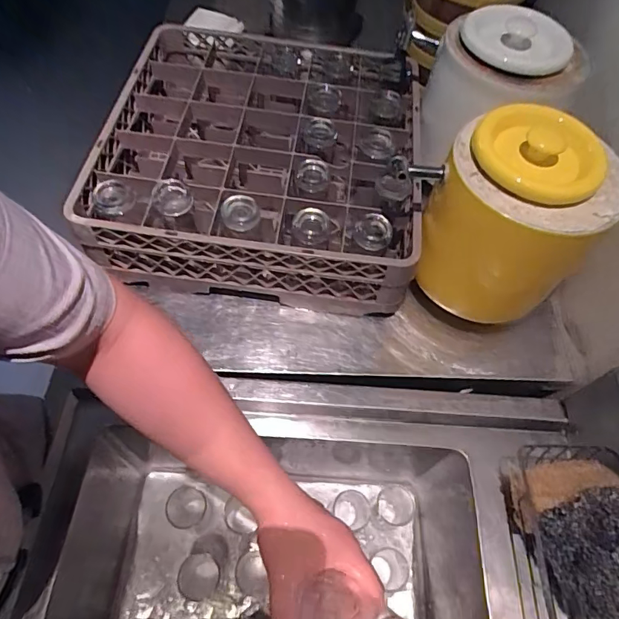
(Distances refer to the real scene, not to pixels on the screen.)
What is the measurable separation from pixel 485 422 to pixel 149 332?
1.587 feet

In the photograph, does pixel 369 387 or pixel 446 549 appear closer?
pixel 369 387

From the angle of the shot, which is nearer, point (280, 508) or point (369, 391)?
point (280, 508)

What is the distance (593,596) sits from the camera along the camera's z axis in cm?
46.3

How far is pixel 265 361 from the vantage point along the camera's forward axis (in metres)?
0.688

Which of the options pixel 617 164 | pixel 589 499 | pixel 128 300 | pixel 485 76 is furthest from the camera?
pixel 485 76

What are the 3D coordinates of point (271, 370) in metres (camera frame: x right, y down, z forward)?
(-0.057, 0.091, 0.678)

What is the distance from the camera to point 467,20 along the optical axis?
0.718m

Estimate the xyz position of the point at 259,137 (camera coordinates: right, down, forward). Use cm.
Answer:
(-10.0, -34.4, 91.0)

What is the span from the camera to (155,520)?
2.618ft

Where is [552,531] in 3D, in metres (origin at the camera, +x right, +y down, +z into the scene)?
(0.265, 0.242, 0.495)

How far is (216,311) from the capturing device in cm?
72.8

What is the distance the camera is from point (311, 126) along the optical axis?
0.753m

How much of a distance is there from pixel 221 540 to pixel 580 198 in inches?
30.37

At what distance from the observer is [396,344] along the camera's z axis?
71.0 centimetres

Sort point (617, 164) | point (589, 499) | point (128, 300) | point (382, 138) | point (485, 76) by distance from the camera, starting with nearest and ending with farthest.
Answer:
point (128, 300), point (589, 499), point (617, 164), point (485, 76), point (382, 138)

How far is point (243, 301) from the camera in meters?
0.733

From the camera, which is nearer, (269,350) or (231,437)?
(231,437)

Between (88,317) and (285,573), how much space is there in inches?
10.65

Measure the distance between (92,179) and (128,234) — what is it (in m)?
0.133

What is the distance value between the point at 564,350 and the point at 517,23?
1.620ft

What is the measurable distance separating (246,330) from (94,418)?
24.5cm

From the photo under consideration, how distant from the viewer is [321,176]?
2.249 feet
